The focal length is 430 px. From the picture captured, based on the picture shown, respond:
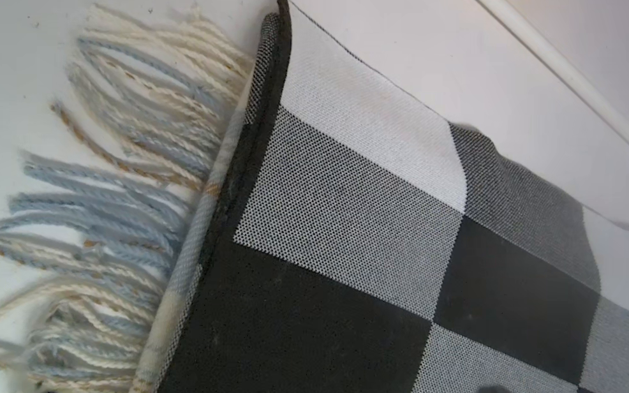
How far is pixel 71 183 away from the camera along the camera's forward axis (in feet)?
0.703

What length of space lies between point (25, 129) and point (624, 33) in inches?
22.64

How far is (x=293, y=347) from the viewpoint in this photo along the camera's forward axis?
25.2 cm

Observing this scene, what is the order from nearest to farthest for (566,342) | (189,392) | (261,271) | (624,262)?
1. (189,392)
2. (261,271)
3. (566,342)
4. (624,262)

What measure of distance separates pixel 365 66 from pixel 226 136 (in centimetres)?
12.1

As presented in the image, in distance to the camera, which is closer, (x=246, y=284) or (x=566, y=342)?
(x=246, y=284)

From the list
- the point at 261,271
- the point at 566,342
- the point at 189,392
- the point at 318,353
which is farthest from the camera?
the point at 566,342

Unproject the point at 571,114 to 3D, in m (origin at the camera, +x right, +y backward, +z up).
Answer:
(0.244, -0.435, 0.076)

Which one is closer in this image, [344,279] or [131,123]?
[131,123]

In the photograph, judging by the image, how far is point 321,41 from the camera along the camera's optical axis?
28.3cm

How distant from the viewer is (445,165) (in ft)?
1.053

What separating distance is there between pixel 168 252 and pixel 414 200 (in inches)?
6.47

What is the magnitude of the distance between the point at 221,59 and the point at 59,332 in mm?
168

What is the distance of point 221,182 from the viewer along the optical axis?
0.787 feet

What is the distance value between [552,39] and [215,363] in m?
0.408

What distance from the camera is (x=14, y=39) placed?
201 mm

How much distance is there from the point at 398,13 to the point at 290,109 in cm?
14.1

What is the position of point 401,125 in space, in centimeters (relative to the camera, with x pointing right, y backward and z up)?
(5.9, -30.4, 4.8)

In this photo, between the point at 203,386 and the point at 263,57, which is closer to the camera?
the point at 203,386

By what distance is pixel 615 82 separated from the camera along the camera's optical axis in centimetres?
47.8

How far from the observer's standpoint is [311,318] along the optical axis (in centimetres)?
25.9

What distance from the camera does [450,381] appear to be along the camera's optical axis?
12.46 inches

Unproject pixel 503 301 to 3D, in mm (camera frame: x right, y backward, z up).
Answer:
(139, -343, -72)
